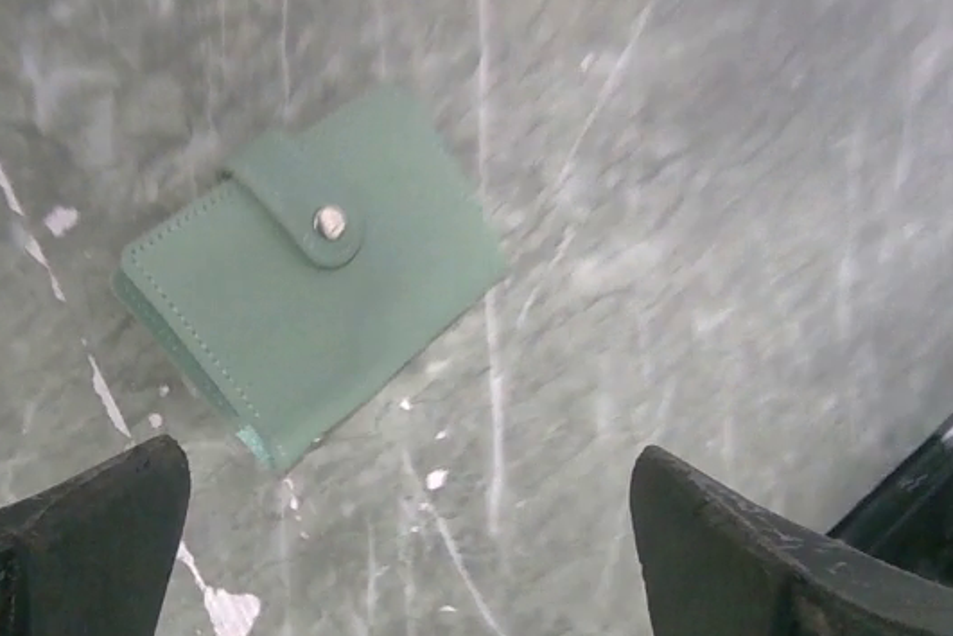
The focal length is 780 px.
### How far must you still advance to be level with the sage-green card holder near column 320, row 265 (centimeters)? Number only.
9.5

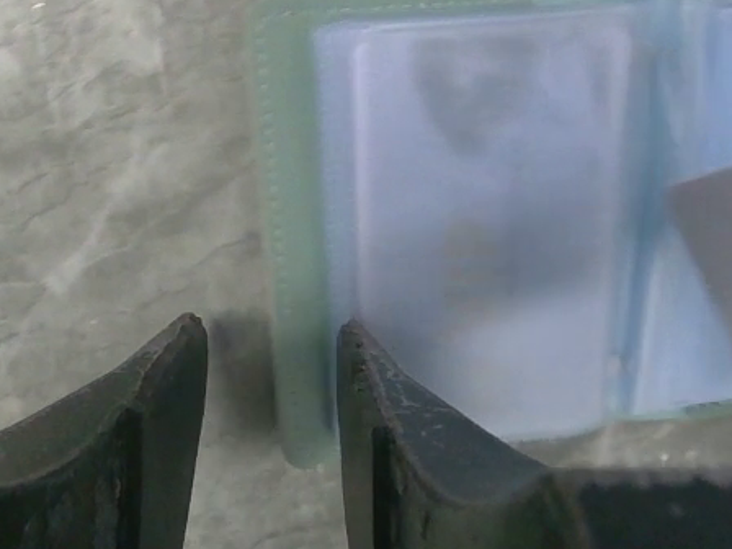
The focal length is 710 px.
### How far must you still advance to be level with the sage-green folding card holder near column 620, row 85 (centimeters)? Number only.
4.3

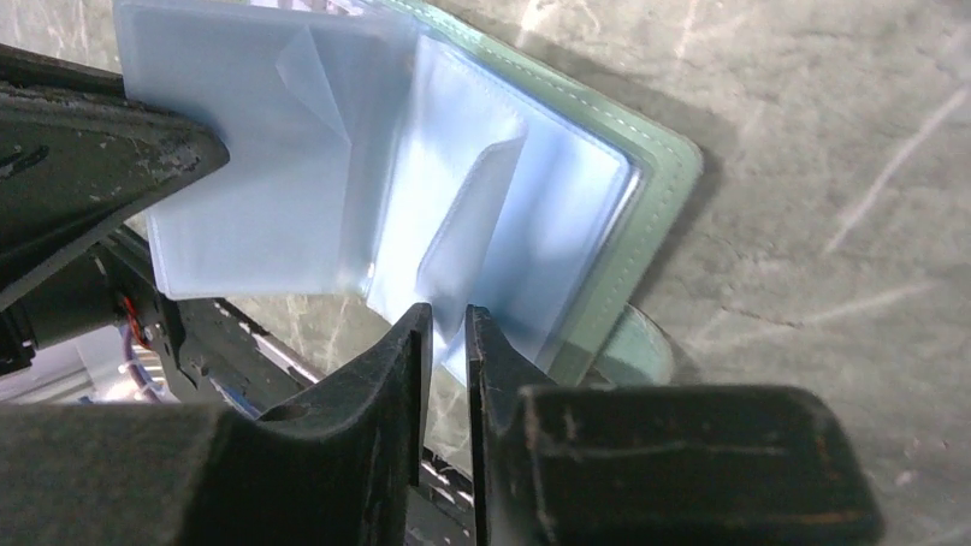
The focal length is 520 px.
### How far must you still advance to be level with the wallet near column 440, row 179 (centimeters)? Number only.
2.7

